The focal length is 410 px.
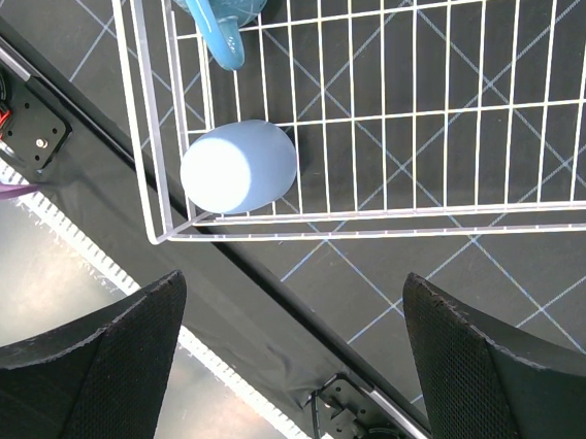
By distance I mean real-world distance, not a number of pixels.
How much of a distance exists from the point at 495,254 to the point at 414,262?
8.1 cm

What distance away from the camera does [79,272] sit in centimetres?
49.1

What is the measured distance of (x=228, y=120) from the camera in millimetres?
419

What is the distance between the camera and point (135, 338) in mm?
103

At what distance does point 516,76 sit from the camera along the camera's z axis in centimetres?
36.4

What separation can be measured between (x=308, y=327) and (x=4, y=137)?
0.40 meters

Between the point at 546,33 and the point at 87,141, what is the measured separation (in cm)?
46.8

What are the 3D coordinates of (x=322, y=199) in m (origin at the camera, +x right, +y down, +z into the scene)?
(0.031, -0.021, 0.422)

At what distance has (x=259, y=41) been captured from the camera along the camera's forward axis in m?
0.40

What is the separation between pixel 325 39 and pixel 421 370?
342 mm

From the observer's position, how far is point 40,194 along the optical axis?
0.47 metres

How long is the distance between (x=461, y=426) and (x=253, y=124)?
28.1cm

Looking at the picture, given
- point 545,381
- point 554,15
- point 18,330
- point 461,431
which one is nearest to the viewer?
point 545,381

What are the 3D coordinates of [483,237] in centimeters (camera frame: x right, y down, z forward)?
(19.3, 1.8, 40.3)

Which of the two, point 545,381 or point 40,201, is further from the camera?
point 40,201

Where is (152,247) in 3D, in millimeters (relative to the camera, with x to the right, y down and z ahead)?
(-162, 33, 466)

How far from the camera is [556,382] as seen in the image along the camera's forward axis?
5.9 centimetres

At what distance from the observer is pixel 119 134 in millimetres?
450

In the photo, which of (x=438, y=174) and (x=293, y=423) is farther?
(x=293, y=423)

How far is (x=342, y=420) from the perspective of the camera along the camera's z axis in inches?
18.70

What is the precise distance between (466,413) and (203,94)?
1.249 feet

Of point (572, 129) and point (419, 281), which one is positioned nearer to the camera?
point (419, 281)

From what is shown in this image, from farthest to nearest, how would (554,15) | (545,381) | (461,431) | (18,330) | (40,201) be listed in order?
(18,330)
(40,201)
(554,15)
(461,431)
(545,381)
